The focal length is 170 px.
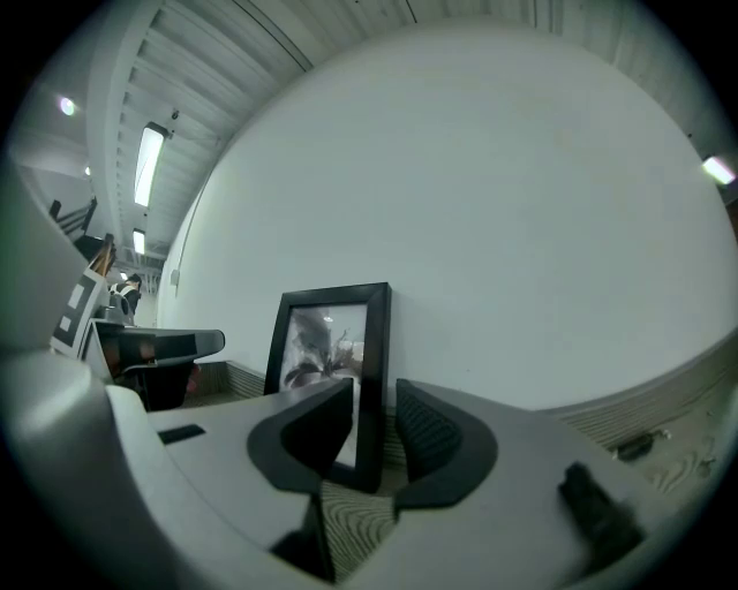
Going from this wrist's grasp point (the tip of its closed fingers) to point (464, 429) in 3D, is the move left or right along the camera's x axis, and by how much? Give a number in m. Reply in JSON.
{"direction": "right", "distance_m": 0.041}

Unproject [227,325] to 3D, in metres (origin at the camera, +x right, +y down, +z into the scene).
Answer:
(-0.268, 0.056, 0.267)

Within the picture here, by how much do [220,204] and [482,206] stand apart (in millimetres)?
739

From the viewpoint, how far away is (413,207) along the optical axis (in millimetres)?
150

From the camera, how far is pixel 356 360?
128mm

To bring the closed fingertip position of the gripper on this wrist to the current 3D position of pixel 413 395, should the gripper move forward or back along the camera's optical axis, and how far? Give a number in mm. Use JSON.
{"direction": "back", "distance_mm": 21}

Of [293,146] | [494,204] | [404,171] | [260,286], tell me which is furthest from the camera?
[293,146]

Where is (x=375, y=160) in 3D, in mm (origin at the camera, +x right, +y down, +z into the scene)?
(4, -162, 178)

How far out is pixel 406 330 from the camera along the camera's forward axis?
137 millimetres

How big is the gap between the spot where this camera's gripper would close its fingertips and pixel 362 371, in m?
0.02

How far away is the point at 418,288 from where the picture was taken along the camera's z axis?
0.14 metres

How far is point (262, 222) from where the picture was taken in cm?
26.6

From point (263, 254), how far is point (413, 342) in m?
0.25

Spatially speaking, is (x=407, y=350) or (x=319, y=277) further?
(x=319, y=277)

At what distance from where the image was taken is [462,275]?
125 millimetres

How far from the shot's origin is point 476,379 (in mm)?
109

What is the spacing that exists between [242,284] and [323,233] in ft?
0.62

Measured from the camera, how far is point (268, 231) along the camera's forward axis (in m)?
0.25

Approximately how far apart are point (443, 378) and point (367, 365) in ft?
0.19

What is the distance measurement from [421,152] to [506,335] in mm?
196

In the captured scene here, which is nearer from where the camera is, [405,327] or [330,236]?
[405,327]

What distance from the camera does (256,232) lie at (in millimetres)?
270

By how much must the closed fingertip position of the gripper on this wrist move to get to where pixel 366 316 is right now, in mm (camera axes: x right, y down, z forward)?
(3, -37, 27)

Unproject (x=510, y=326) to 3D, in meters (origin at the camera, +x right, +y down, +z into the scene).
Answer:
(0.100, 0.023, 0.105)

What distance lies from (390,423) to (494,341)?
0.10 m

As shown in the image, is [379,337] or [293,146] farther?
[293,146]

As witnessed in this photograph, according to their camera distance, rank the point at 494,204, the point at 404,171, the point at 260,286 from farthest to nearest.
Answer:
1. the point at 260,286
2. the point at 404,171
3. the point at 494,204
